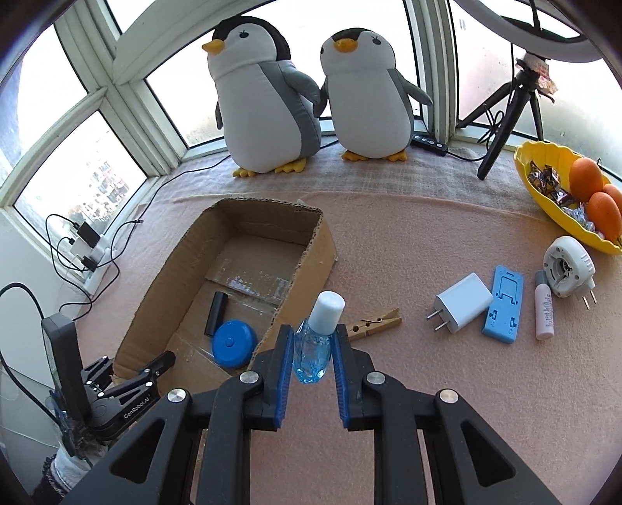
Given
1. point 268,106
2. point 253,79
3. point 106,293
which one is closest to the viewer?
point 253,79

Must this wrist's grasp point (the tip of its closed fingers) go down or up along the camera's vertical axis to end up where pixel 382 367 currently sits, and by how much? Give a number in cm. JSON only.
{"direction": "down", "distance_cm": 4.6}

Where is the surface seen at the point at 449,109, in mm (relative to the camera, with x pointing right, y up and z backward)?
(223, 260, -276)

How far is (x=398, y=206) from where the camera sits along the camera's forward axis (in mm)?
275

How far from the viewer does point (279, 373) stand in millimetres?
80

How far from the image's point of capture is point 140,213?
0.504m

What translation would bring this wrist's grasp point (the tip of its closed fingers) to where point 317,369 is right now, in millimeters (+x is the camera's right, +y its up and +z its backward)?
(1, -11, 21)

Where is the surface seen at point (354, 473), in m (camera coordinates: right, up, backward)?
(0.035, -0.166, -0.141)

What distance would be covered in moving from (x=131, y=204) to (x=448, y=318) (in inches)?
30.13

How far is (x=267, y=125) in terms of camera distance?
32.1cm

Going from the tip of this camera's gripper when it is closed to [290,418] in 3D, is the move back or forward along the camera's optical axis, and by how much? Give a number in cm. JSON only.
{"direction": "forward", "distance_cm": 5.3}

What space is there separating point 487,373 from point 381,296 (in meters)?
0.127

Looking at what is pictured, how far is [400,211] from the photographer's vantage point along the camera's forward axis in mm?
270

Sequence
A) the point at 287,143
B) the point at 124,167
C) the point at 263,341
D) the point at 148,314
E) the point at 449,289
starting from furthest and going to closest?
the point at 124,167
the point at 287,143
the point at 148,314
the point at 449,289
the point at 263,341

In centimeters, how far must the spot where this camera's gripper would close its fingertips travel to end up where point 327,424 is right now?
10.3

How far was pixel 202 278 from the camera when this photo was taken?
0.290 m

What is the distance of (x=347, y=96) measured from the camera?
0.263 meters

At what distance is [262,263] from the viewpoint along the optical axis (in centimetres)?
27.6

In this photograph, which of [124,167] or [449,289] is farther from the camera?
[124,167]

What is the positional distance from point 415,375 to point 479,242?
16.1 centimetres

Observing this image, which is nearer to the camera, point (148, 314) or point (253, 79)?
point (148, 314)

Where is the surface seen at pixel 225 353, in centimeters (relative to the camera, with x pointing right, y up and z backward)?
(-8.5, -8.1, -21.3)

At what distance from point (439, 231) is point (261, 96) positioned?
0.309m

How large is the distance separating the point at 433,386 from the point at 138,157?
0.830m

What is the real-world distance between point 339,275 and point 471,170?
0.849ft

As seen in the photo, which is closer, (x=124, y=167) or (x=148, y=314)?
(x=148, y=314)

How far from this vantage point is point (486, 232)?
0.221 metres
